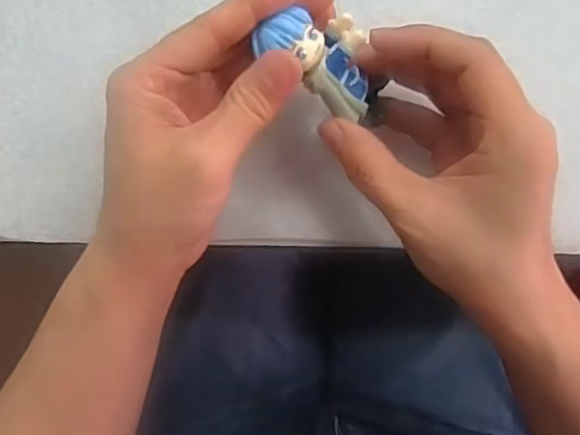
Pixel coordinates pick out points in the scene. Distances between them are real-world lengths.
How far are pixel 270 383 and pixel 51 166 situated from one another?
0.248 meters

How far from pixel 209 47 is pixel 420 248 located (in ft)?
0.368

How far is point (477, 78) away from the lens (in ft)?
0.772

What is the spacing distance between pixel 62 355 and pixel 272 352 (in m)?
0.230

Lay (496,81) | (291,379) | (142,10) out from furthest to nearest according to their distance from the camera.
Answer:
1. (291,379)
2. (142,10)
3. (496,81)

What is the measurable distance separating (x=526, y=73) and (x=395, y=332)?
229 millimetres

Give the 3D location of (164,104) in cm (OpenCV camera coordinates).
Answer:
(-4.7, -4.2, 23.8)

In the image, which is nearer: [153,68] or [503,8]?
[153,68]

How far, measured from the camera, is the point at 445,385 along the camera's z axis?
1.502 feet

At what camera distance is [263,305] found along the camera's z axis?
0.470m

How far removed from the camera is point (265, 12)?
0.785ft

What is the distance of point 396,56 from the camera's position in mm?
246

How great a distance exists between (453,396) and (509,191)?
0.846ft

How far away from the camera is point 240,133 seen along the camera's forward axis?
0.232 meters

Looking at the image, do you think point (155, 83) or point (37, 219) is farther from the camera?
point (37, 219)

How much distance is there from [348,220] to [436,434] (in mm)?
230

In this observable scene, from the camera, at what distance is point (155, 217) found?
235 millimetres

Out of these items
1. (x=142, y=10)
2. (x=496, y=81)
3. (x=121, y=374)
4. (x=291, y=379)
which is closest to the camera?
(x=496, y=81)

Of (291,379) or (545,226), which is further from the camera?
(291,379)

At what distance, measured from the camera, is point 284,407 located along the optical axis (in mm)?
464

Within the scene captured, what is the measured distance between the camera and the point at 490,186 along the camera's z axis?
240 mm

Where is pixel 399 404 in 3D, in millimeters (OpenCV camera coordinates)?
(79, 135, 464)

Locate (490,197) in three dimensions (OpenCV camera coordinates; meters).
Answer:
(0.074, -0.007, 0.240)
